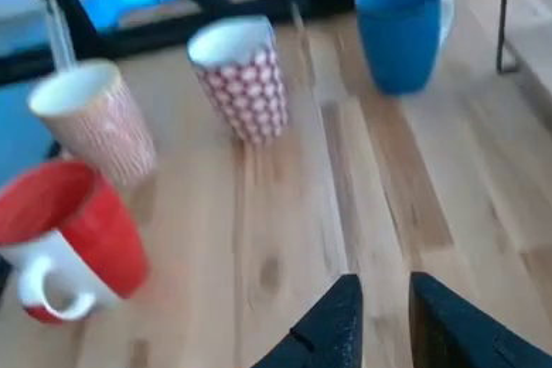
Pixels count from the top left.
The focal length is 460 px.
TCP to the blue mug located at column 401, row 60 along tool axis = 15.6 in.
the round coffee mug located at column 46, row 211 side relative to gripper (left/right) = Left.
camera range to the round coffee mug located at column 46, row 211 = 14.5 in.
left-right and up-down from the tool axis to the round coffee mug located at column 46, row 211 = 9.8 in to the left and 2.8 in down.
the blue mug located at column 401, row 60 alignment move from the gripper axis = 1.9 in to the right and 1.5 in up.
